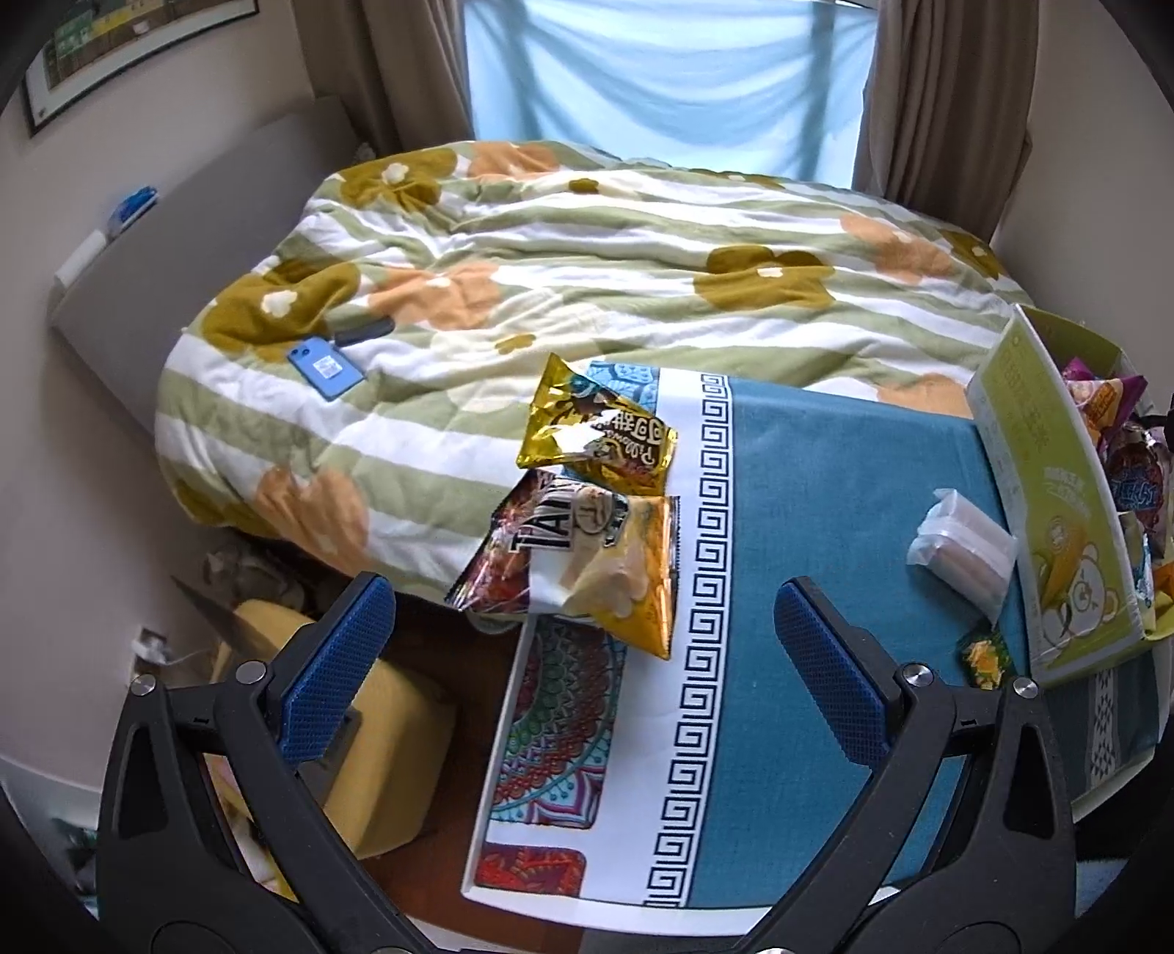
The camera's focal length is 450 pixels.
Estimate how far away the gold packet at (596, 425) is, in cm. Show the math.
True size: about 10.2 cm
Endpoints: (531, 409), (674, 446)
Size in pixels = sqrt((674 - 531)^2 + (446 - 409)^2) = 148 px
Distance = focal length * true size / size in pixels = 450 * 10.2 / 148 = 31.0 cm
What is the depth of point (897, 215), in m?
0.906
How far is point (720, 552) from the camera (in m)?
0.295
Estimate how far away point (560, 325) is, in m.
0.704
